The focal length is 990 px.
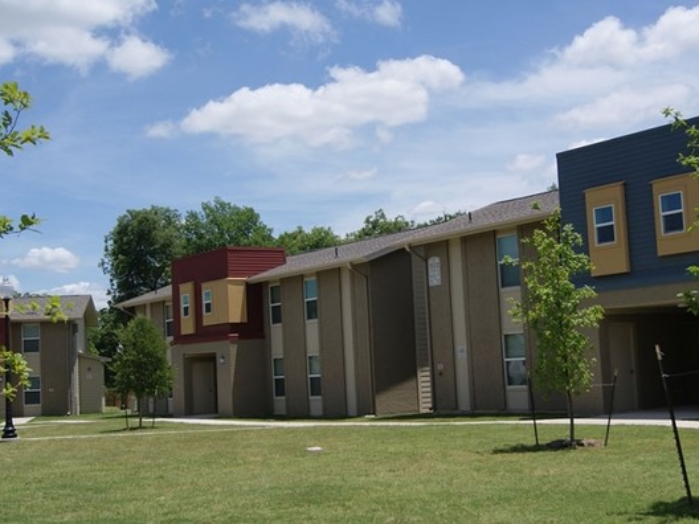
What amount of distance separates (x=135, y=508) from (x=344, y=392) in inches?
910

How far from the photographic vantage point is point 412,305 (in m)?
35.6

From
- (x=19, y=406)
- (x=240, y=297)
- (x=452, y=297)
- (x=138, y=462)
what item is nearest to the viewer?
(x=138, y=462)

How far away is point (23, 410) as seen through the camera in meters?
55.5

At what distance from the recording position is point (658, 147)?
25.4 m

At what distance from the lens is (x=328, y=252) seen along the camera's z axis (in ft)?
134

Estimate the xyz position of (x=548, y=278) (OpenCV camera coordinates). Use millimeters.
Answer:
(3964, 330, 19606)

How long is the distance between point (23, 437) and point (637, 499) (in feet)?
81.2

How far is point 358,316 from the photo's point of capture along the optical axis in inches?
1394

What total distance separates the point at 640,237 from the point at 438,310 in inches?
345

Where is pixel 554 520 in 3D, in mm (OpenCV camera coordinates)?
(2269, 2872, 10929)

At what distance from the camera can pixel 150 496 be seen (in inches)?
574

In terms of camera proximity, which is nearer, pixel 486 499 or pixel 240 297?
pixel 486 499

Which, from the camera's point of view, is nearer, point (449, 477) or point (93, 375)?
point (449, 477)

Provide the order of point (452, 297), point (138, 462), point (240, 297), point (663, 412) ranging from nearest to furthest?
point (138, 462)
point (663, 412)
point (452, 297)
point (240, 297)

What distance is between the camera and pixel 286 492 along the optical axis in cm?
1414

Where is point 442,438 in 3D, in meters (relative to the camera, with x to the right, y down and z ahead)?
(2.06, 3.89, 21.77)

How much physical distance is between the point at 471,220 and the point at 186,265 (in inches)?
651

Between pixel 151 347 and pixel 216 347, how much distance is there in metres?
6.73

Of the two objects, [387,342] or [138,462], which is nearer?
[138,462]

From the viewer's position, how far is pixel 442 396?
108ft

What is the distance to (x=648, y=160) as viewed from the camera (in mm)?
25634

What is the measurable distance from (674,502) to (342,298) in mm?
25213
